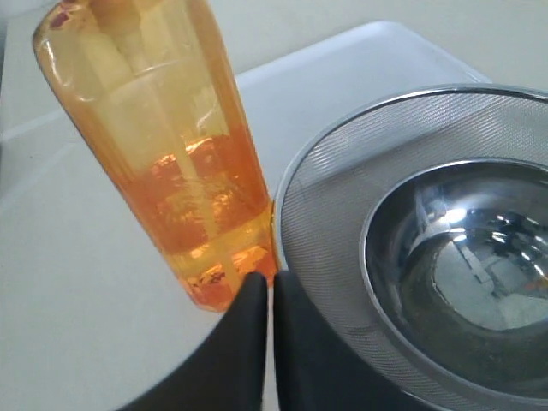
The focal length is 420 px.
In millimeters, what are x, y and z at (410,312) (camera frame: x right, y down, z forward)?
(82, 74, 253)

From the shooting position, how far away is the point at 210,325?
0.965ft

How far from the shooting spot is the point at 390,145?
0.327m

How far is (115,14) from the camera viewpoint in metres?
0.166

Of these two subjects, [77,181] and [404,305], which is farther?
[77,181]

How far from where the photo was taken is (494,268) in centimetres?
25.8

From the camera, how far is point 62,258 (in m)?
0.359

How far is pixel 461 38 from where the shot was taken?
0.474 meters

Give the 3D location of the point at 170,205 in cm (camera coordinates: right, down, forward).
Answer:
(-5.1, 0.9, 21.3)

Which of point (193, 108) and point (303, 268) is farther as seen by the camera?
point (303, 268)

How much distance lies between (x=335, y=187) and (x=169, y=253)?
0.428ft

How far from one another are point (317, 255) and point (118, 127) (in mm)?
150

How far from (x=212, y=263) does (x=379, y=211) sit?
105mm

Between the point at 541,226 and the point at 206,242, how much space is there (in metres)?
0.197

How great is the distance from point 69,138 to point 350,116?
0.332m

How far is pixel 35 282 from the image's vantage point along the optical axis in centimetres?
34.7

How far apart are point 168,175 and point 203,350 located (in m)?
0.137

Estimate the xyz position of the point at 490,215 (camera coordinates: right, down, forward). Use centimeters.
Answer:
(13.8, 1.8, 27.0)

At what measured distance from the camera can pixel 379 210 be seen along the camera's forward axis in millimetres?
247

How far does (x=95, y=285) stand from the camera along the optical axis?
334 mm

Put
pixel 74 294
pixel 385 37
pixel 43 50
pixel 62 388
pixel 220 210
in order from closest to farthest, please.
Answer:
pixel 43 50 < pixel 220 210 < pixel 62 388 < pixel 74 294 < pixel 385 37

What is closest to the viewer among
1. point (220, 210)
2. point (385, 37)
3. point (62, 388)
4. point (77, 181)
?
point (220, 210)
